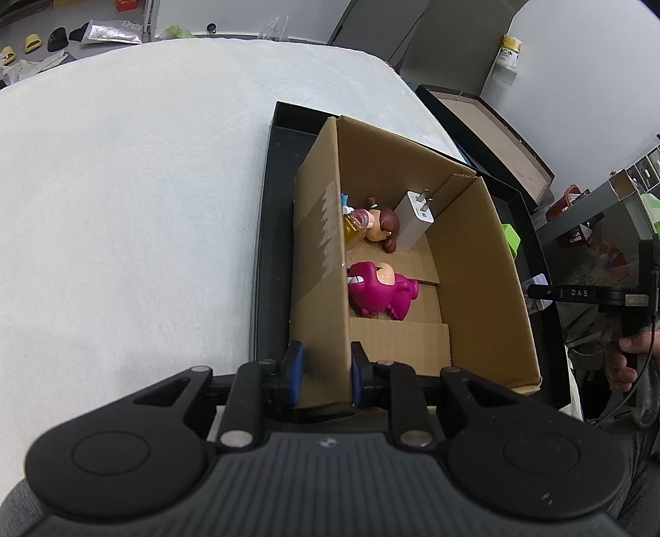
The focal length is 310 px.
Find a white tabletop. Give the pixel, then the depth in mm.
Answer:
[136,198], 221 mm

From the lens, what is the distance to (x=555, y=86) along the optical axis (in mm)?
597

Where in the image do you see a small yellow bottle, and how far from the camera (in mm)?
(354, 225), 246 mm

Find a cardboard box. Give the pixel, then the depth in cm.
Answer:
[487,264], 23.3 cm

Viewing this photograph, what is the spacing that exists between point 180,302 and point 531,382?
0.253m

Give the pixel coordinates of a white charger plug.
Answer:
(417, 221)

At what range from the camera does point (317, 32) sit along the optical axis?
4.049 ft

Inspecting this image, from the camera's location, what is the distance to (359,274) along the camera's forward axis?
230 mm

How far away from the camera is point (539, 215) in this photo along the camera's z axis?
0.648m

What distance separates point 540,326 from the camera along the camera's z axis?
0.372m

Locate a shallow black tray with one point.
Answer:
(264, 231)

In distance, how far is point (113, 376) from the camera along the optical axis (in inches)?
6.40

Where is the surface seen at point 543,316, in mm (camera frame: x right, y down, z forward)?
(325, 63, 373)

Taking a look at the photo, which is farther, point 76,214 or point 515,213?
point 515,213

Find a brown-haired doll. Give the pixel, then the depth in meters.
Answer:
(382, 225), 0.264 meters

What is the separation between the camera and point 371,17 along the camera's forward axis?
3.479 ft

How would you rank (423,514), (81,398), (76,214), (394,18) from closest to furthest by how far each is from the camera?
(423,514), (81,398), (76,214), (394,18)

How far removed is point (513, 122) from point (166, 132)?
0.987 meters

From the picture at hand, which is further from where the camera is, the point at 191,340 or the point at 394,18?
the point at 394,18

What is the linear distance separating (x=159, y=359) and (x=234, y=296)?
0.242ft

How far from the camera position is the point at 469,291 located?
24.7 centimetres

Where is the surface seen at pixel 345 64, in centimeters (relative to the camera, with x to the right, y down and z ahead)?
(3.4, -37.8, 45.9)

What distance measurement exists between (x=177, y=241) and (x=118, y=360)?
103 millimetres
